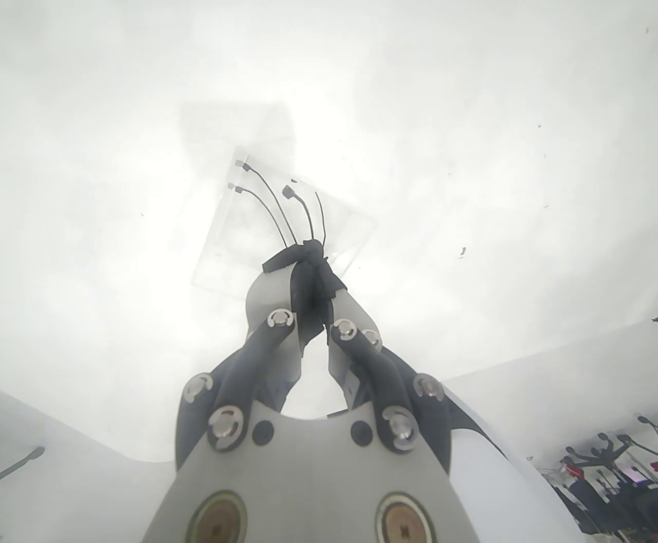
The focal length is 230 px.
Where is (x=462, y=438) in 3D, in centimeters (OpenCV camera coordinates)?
(21.7, 25.2, 34.1)

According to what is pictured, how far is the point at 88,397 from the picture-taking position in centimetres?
25.4

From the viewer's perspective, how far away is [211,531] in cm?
4.5

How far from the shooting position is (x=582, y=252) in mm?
237

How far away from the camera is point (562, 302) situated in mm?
272

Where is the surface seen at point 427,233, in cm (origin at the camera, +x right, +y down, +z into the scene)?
(9.9, -3.3, 20.4)

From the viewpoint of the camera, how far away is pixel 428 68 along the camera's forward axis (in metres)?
0.15

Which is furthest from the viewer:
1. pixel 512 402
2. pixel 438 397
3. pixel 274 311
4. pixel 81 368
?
pixel 512 402

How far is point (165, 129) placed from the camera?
0.474 ft

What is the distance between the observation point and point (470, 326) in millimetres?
274

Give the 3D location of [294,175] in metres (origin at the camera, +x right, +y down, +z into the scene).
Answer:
(-0.016, -0.069, 0.167)

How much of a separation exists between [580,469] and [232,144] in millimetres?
4624

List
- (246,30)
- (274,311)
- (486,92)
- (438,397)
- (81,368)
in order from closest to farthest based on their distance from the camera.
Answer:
(438,397) < (274,311) < (246,30) < (486,92) < (81,368)

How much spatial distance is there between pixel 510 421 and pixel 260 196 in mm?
2901

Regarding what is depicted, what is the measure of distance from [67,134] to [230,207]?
0.10 m

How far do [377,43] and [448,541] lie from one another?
0.685 ft

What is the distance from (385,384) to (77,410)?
1.223ft

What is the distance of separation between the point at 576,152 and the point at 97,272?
396 mm

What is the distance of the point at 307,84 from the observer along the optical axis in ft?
0.47

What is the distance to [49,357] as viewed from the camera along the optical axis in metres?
0.22

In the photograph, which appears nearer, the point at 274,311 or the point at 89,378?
the point at 274,311

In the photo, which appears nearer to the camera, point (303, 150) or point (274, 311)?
point (274, 311)

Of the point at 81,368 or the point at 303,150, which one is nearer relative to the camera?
the point at 303,150
